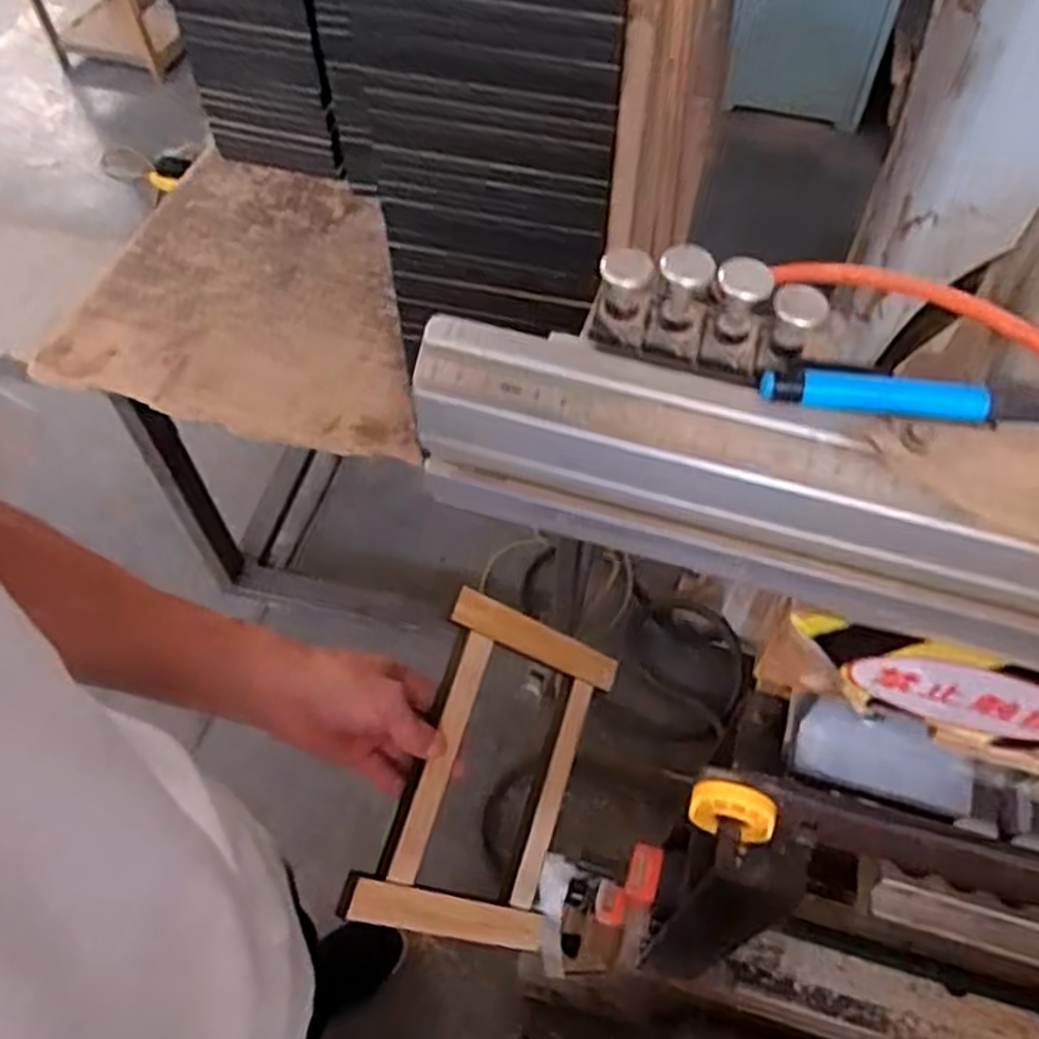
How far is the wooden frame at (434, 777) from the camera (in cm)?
67.5
